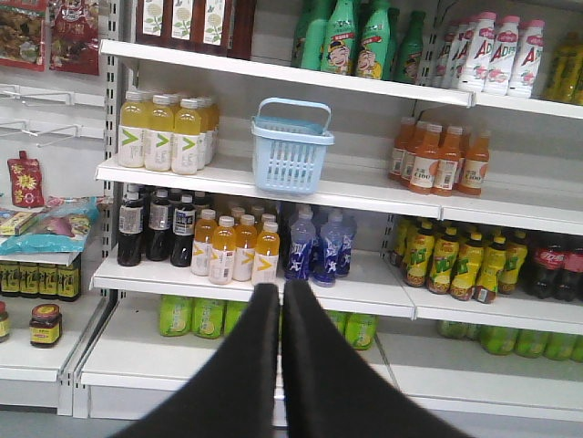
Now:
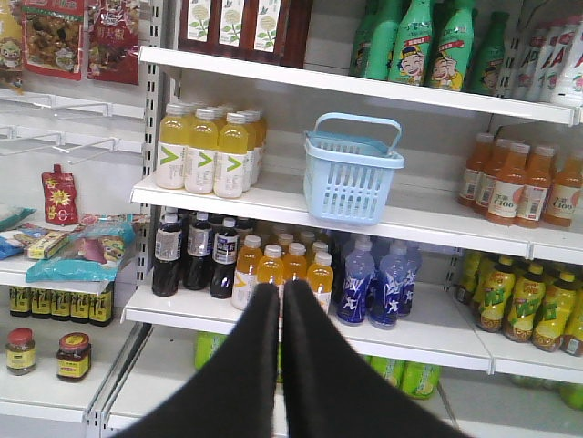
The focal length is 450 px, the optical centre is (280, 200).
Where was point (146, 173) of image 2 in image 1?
[108, 157]
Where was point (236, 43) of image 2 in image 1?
[187, 37]
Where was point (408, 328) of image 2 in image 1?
[346, 286]
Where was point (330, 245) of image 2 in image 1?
[278, 217]
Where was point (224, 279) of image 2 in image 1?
[183, 249]
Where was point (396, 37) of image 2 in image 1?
[325, 33]
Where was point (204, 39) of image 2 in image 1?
[158, 34]
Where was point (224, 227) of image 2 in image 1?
[182, 203]
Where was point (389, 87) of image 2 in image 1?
[320, 75]
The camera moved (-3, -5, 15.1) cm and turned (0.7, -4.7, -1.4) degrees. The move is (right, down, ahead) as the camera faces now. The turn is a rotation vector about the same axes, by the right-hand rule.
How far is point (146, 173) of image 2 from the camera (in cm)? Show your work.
In image 1: (108, 157)
Lens distortion: small
With the camera's turn undone = (108, 157) rotated by (-0.7, 4.7, 1.4) degrees = (150, 160)
Parallax in y = 160 - 173 = -13 px
Pixels from centre = 160 - 200 = -40 px
Depth = (focal length * move down - pixels from centre * move ahead) / parallax = (450 * (-5) - (-40) * 15.1) / (-13) = (-2250 - (-604)) / (-13) = -1646 / (-13) = 126.6 cm
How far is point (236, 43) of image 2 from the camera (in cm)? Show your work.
In image 1: (187, 37)
Lens distortion: small
With the camera's turn undone = (187, 37) rotated by (-0.7, 4.7, 1.4) degrees = (229, 44)
Parallax in x = 229 - 236 = -7 px, too small to triangulate
Estimated depth ~ 92.3 cm
